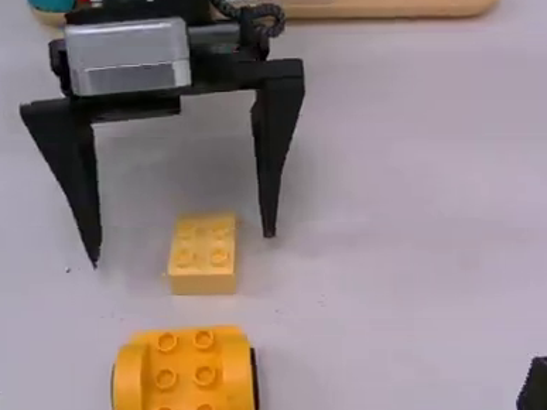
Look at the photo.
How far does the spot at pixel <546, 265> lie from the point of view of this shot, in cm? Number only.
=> 28.9
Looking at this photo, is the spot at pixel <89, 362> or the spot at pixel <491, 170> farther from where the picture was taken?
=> spot at pixel <491, 170>
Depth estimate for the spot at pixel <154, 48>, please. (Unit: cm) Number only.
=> 19.2
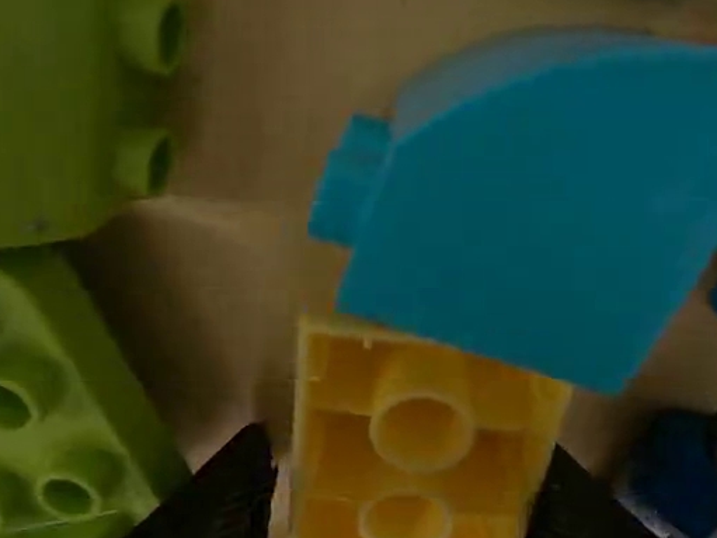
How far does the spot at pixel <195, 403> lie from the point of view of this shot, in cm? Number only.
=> 10.0
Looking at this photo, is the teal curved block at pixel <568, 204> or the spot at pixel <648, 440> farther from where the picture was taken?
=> spot at pixel <648, 440>
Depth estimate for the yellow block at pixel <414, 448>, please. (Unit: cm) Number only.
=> 6.7
